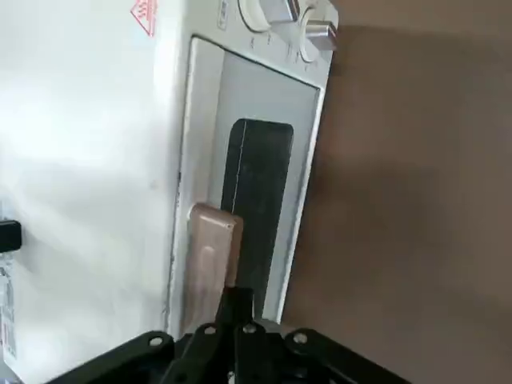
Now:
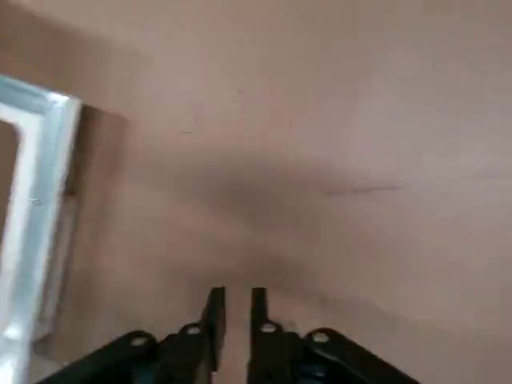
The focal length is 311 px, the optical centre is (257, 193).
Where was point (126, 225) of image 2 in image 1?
out of view
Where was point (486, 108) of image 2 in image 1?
out of view
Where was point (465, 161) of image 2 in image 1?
out of view
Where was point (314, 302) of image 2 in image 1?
out of view
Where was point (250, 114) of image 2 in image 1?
out of view
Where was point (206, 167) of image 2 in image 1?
out of view
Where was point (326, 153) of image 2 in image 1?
out of view
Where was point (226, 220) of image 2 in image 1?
out of view
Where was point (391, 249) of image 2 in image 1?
out of view
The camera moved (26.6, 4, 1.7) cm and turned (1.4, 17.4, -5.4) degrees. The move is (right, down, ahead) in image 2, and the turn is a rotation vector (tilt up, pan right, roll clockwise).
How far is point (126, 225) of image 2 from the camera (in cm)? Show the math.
Match in image 1: out of view, so can't triangulate
Depth by eye ~ 25.8 cm
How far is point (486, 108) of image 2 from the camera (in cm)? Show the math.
Match in image 1: out of view, so can't triangulate
Depth by eye ~ 18.4 cm
